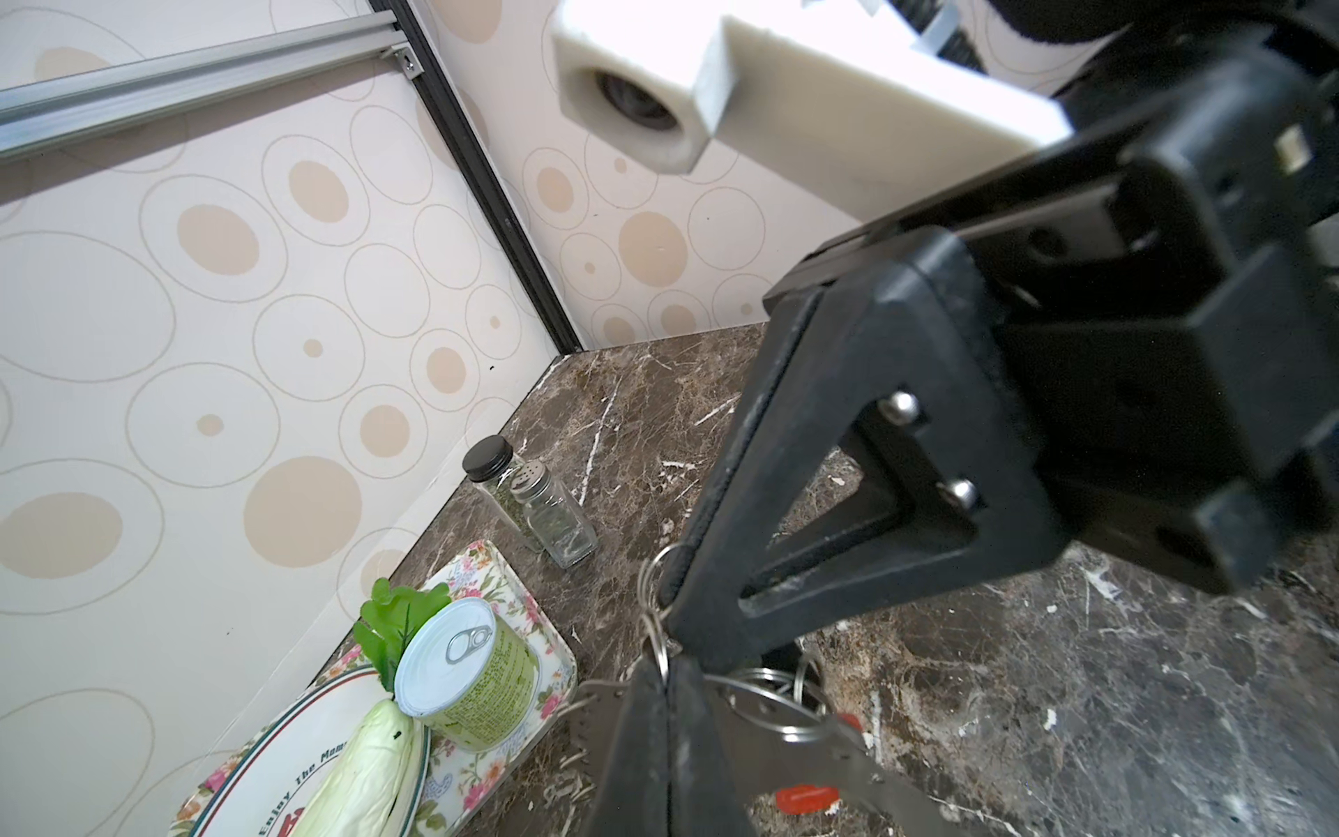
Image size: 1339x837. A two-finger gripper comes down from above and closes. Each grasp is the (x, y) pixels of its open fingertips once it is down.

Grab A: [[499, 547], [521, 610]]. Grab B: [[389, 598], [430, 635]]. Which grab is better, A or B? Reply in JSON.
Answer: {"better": "B", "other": "misses"}

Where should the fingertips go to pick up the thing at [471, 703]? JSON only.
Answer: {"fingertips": [[437, 757], [529, 624]]}

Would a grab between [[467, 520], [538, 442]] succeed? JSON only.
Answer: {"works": true}

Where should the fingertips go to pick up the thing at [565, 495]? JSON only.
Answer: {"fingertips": [[472, 520], [540, 444]]}

